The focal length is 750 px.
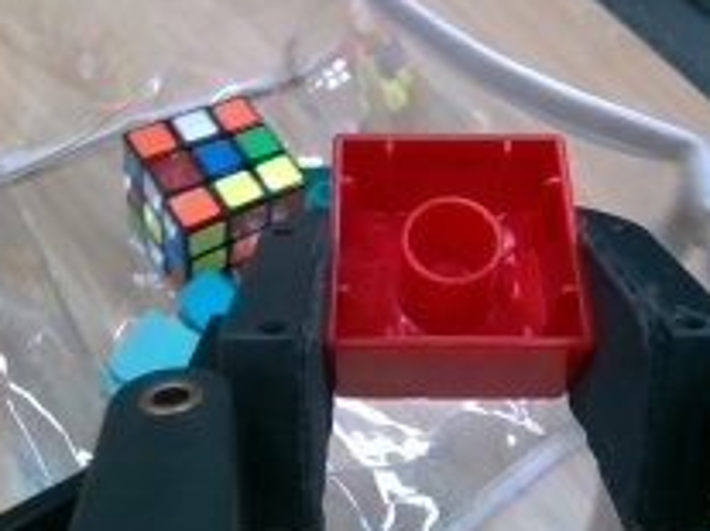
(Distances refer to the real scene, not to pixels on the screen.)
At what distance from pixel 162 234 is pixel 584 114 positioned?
0.668 ft

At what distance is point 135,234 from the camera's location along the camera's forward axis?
342 millimetres

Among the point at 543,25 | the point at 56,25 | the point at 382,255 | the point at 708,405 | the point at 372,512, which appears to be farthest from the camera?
the point at 543,25

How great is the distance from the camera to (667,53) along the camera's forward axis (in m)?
1.587

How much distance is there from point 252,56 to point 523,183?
346 mm

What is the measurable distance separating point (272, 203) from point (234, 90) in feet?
0.407

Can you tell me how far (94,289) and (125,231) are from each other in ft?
0.107

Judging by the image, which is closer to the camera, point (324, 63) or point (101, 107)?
point (101, 107)

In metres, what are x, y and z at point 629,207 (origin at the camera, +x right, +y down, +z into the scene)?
(0.154, -0.033, 0.410)

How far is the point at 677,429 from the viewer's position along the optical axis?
7.0cm

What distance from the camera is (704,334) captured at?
0.067 m

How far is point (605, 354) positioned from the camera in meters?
0.080

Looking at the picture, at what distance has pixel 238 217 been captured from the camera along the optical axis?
0.295 meters

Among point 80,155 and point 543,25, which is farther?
point 543,25

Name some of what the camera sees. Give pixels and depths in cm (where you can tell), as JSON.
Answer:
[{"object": "red brick", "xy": [451, 265]}, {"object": "colour cube", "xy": [207, 183], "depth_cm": 29.5}]

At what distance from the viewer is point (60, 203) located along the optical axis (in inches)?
13.54

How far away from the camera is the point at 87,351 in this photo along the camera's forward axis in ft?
1.014

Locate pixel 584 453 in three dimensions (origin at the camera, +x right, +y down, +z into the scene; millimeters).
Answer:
(100, 81, 324)
